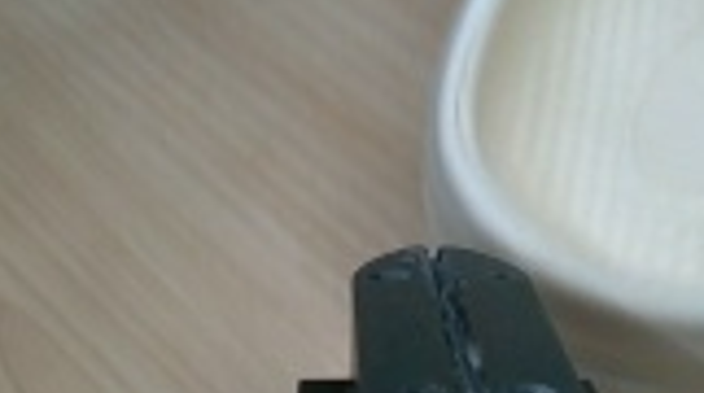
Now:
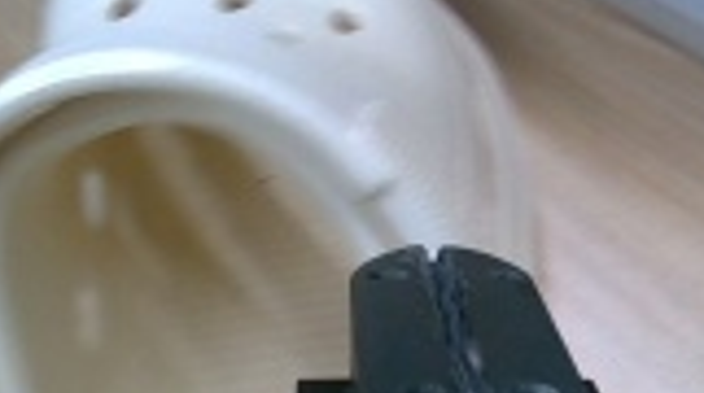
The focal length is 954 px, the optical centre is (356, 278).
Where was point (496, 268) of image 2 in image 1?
on the gripper
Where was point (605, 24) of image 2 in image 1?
out of view
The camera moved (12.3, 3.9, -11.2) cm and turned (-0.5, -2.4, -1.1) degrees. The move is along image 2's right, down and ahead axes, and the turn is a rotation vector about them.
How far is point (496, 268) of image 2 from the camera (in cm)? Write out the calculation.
Same point in image 1: it moves with the camera, so can't triangulate
Depth by eye: about 11.0 cm
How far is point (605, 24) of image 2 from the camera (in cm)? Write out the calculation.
Same point in image 1: out of view, so can't triangulate
Depth by eye: about 25.4 cm
